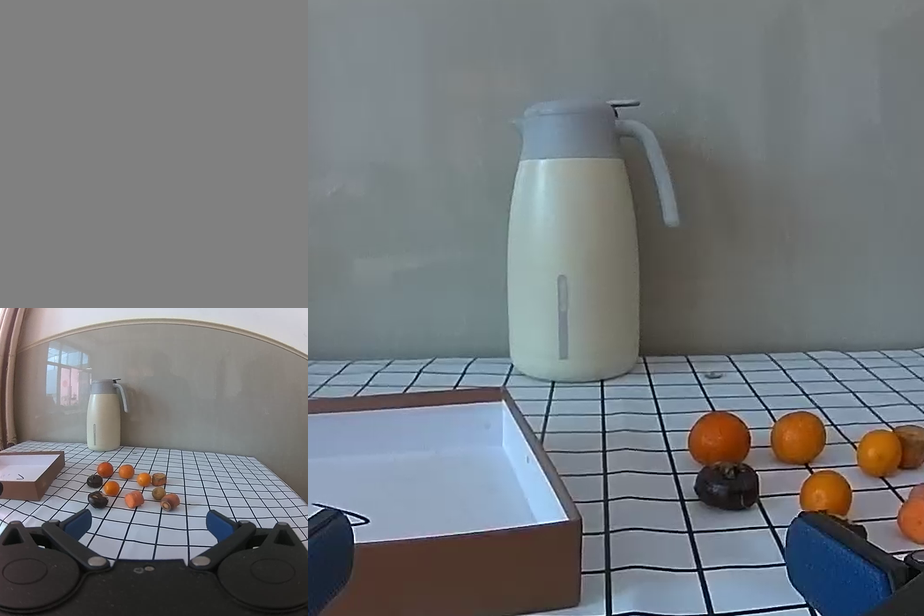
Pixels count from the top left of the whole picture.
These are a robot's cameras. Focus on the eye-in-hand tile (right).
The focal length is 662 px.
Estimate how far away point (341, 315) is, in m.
0.768
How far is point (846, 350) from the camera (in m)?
0.758
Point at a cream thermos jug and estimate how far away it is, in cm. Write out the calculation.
Location: (573, 252)
Edges: (592, 99), (592, 380)
Size in pixels = 380 − 99 = 281 px
Physical size ≈ 27.6 cm
Distance from the camera = focal length × physical size / size in pixels = 662 × 27.6 / 281 = 65.0 cm
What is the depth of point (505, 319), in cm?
76.4
